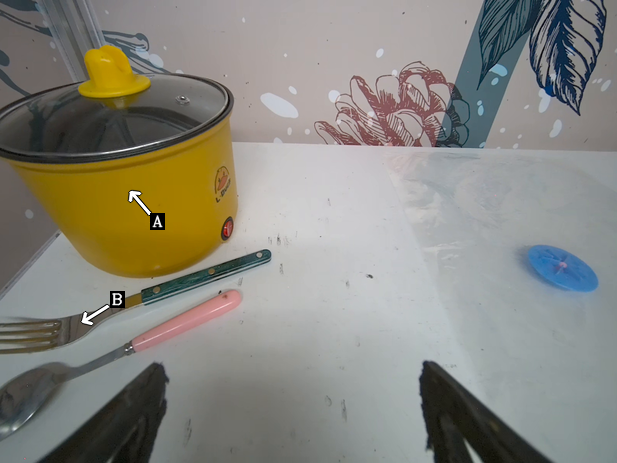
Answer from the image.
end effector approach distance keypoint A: 10.2 centimetres
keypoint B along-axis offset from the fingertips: 9.2 centimetres
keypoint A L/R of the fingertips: left
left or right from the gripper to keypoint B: left
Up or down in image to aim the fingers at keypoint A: up
